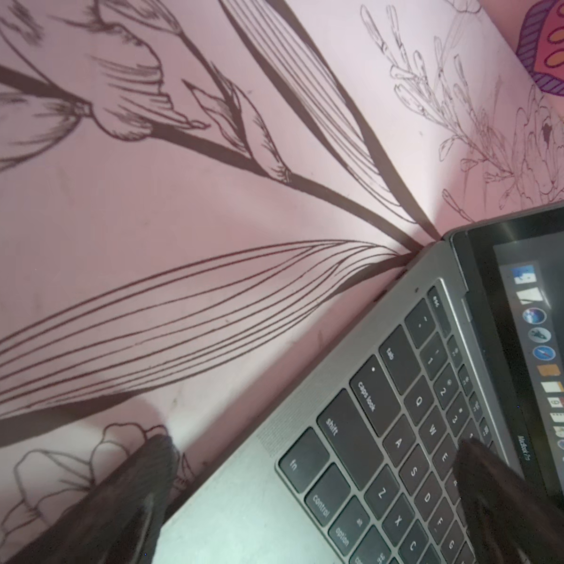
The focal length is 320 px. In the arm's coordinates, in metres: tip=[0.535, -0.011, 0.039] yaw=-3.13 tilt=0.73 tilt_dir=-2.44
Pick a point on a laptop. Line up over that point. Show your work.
Laptop: pixel (241, 508)
Where the gripper would land: (287, 430)
Gap right in the image ≈ -0.017 m
Gap up in the image ≈ -0.020 m
Image right, in the arm's axes = (cos(yaw), sin(yaw)) = (cos(-3.13), sin(-3.13)) = (-1.000, -0.012)
Image up, in the arm's axes = (-sin(yaw), cos(yaw)) = (0.012, -1.000)
Move = gap right × image right + gap up × image up = -0.017 × (-1.000, -0.012) + (-0.020) × (0.012, -1.000) = (0.017, 0.020) m
Goal = tip + move = (0.535, -0.011) + (0.017, 0.020) = (0.552, 0.009) m
Distance to move = √(0.017² + 0.020²) = 0.026 m
Already lined up (within 0.02 m)? 0.026 ≥ 0.02, so no
